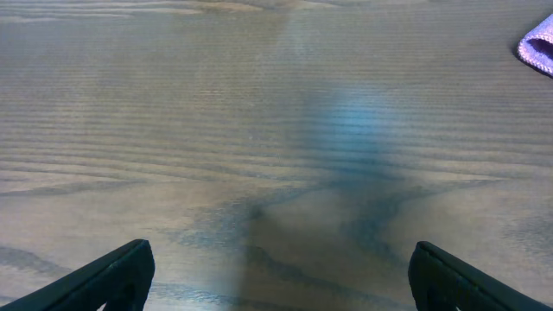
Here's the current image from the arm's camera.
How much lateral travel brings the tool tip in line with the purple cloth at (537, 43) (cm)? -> The left/right gap between the gripper fingers and the purple cloth at (537, 43) measures 20.9 cm to the right.
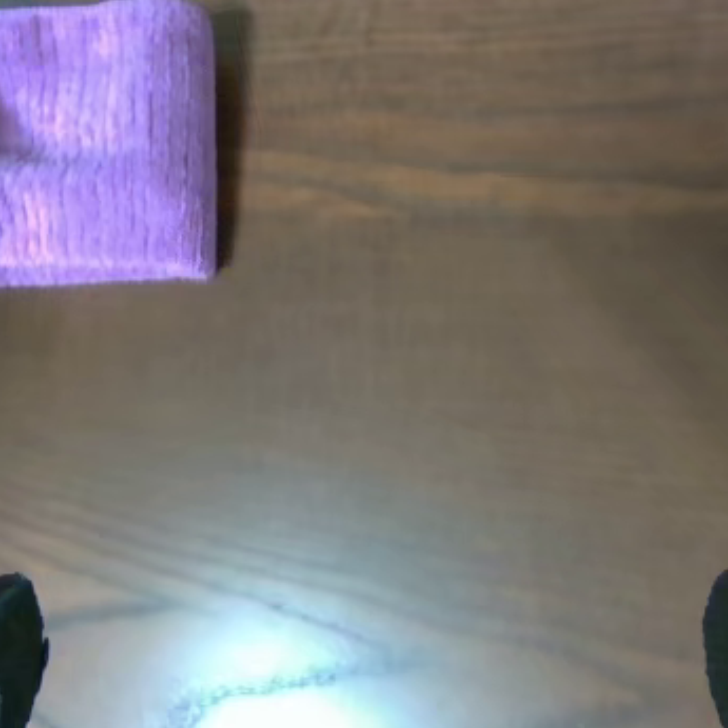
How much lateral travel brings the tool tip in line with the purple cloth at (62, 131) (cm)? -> The left/right gap between the gripper fingers and the purple cloth at (62, 131) measures 13.6 cm to the left.
